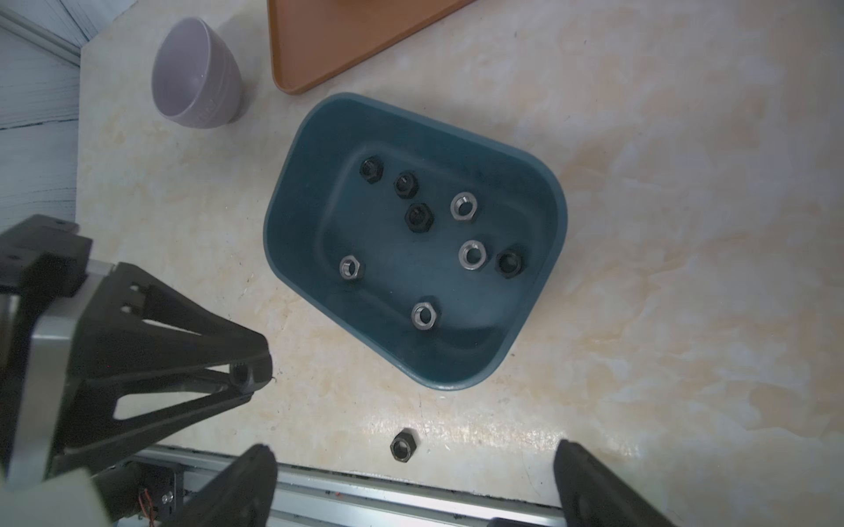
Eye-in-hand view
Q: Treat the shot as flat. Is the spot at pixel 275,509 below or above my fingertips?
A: below
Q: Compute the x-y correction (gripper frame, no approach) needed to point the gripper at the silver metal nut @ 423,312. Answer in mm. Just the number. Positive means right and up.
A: [4, -62]
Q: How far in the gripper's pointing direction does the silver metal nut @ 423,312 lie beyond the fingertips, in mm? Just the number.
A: 173
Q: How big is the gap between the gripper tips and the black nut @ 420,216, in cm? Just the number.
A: 21.0
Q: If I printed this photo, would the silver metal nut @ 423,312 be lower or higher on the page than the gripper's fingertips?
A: higher
